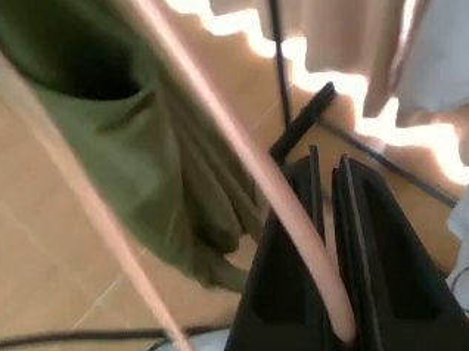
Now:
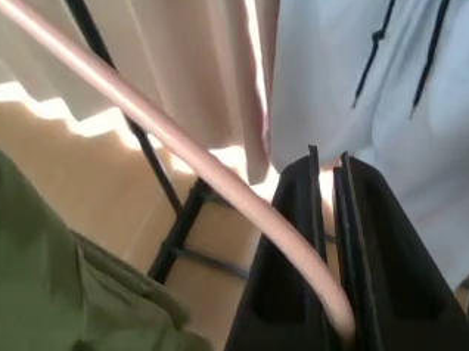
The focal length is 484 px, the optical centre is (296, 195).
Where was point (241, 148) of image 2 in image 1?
[365, 77]
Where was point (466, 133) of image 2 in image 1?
out of view
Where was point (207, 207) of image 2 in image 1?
[315, 128]
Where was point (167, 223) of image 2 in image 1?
[277, 131]
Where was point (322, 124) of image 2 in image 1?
out of view
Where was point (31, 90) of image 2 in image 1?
out of view
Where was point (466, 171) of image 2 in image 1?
out of view
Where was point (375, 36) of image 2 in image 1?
out of view
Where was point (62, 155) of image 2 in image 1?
[190, 47]
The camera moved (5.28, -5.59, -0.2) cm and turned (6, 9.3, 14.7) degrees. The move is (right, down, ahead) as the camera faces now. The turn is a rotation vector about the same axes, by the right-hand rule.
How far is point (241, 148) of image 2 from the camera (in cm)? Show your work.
Same point in image 1: (365, 77)
Lens distortion: small
Corrected for the turn = (365, 77) rotated by (-6, -9.3, -14.7) degrees = (261, 126)
Parallax in y = 126 − 148 = -22 px
Pixels from centre = 126 − 195 = -69 px
Depth = (focal length × move down − pixels from centre × move ahead) / parallax = (484 × (-5.59) − (-69) × (-0.2)) / (-22) = (-2705.56 − 13.8) / (-22) = -2719.36 / (-22) = 123.6 cm
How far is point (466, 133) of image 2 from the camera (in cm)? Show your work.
Same point in image 1: out of view, so can't triangulate
Depth ≈ 36.1 cm
